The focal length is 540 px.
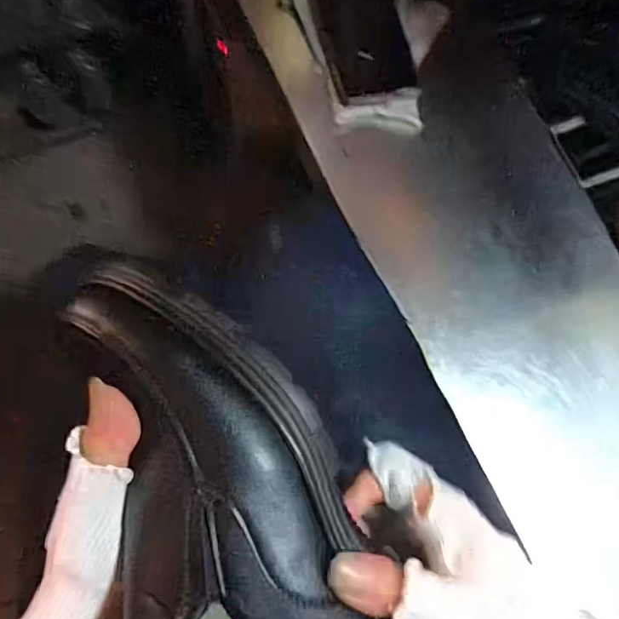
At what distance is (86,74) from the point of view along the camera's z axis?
0.33 m

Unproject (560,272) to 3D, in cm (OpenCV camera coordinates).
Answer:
(22.7, -3.3, 48.8)

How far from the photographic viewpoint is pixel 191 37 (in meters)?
0.38

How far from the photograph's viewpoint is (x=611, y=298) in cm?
48.1

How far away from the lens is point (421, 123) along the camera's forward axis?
1.669 ft

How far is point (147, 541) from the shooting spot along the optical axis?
235 mm

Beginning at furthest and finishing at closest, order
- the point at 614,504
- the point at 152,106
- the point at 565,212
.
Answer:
the point at 565,212, the point at 614,504, the point at 152,106

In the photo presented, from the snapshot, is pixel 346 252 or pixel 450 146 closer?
pixel 346 252

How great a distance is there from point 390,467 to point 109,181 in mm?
247

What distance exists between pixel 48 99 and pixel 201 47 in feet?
0.39

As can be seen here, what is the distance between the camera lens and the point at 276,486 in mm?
241

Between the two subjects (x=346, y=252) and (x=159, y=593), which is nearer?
(x=159, y=593)

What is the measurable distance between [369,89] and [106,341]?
1.251 ft

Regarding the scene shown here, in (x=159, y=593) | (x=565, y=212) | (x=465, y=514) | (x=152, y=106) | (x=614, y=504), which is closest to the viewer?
(x=159, y=593)

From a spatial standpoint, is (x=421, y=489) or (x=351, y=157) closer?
(x=421, y=489)

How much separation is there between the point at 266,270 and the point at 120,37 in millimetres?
171

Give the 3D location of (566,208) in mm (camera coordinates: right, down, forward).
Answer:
(233, -91, 495)

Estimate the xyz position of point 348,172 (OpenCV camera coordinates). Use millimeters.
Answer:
(36, -125, 507)

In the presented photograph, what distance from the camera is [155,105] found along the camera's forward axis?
0.37 metres

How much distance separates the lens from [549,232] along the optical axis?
1.621 ft

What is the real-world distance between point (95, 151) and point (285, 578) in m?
0.27

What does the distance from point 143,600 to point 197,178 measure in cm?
27.7

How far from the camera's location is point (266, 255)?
1.342 ft
